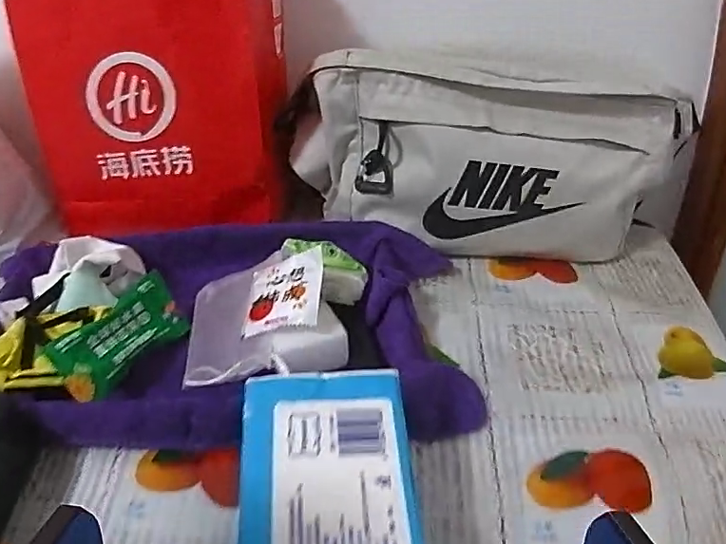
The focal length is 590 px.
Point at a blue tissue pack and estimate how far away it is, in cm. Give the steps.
Location: (332, 509)
Endpoints: (236, 525), (420, 515)
Size in the image = sqrt((420 - 236)^2 + (525 - 515)^2) = 184 px
Physical size: about 8.9 cm
Distance from the camera = focal length * physical size / size in the image = 590 * 8.9 / 184 = 28.5 cm
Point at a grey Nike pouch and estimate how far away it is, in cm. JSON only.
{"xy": [493, 157], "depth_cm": 46.0}
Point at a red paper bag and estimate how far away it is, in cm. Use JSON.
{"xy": [151, 101], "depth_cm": 45.3}
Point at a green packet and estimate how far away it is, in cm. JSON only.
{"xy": [112, 337], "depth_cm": 39.5}
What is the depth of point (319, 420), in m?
0.314
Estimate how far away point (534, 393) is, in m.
0.403
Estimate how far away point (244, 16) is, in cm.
40.8
